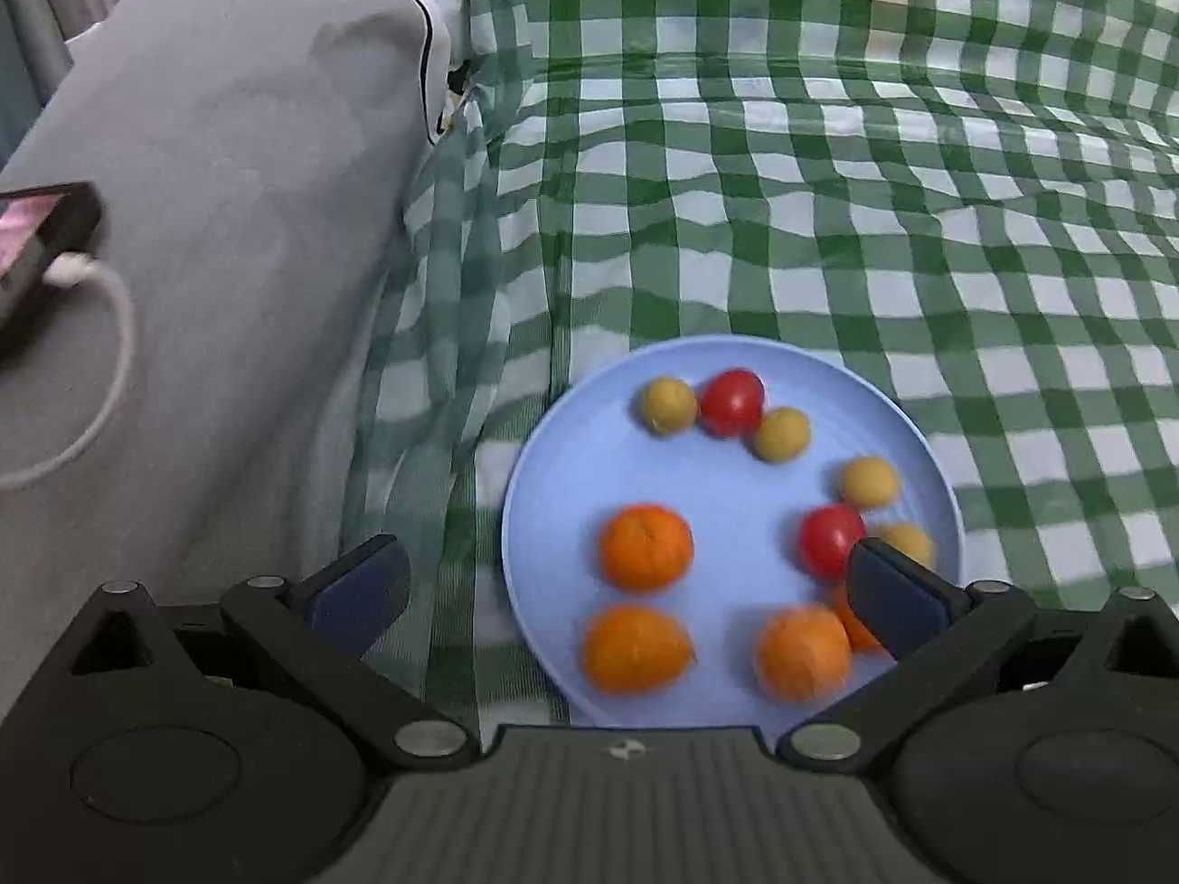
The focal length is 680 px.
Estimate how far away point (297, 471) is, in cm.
26.6
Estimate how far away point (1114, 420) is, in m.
0.319
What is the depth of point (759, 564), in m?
0.273
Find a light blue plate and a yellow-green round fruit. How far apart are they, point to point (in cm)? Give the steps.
Light blue plate: at (588, 460), depth: about 29.1 cm
Yellow-green round fruit: at (784, 431), depth: about 29.3 cm
Offset across the image: about 8.7 cm
Depth offset = 29.3 - 29.1 = 0.2 cm
Distance = sqrt(offset across the image^2 + depth offset^2) = sqrt(8.7^2 + 0.2^2) = 8.7 cm
